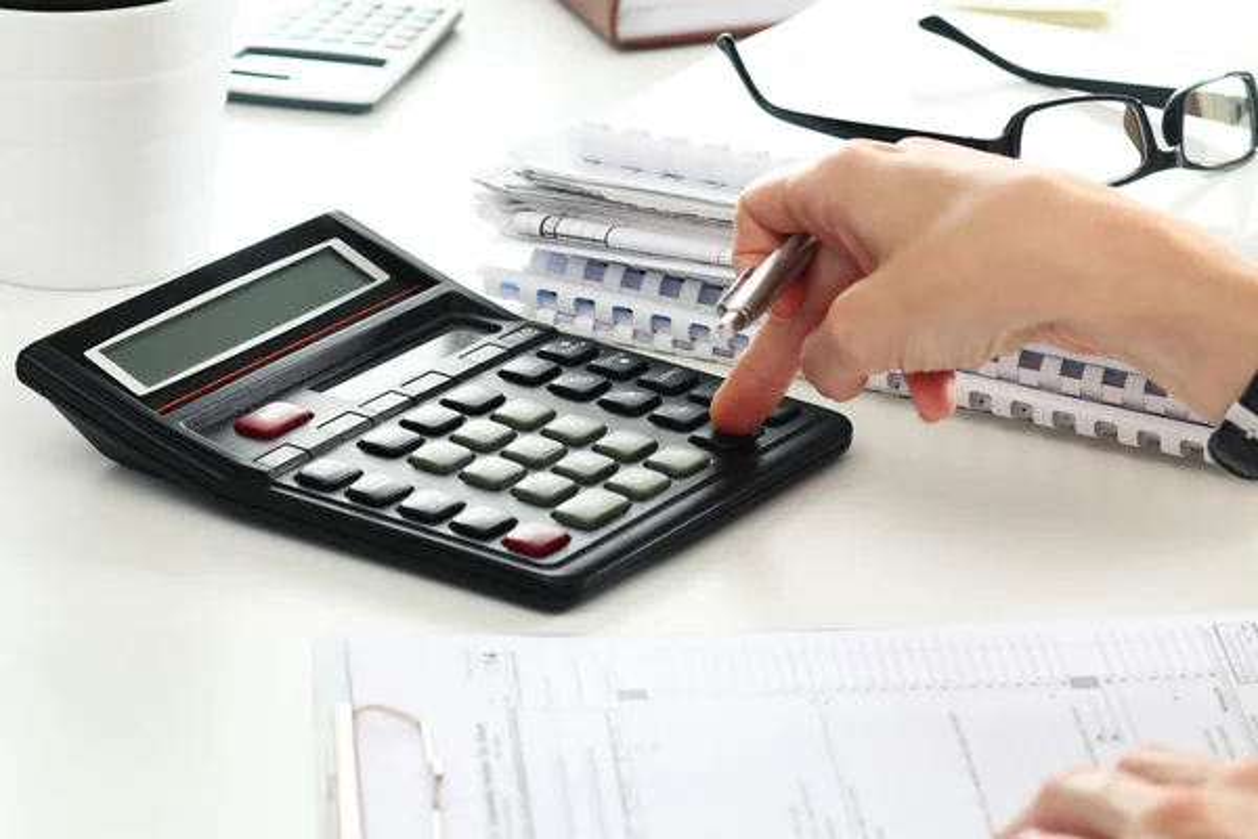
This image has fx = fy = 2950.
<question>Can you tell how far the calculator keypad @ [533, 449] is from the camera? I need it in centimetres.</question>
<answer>~74.4cm</answer>
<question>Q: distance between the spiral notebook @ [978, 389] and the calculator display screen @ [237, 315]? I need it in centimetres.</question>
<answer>~20.1cm</answer>
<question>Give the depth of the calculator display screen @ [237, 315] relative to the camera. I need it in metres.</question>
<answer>~0.793m</answer>
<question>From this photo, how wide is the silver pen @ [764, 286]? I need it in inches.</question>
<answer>~0.4in</answer>
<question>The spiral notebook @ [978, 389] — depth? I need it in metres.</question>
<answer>~0.802m</answer>
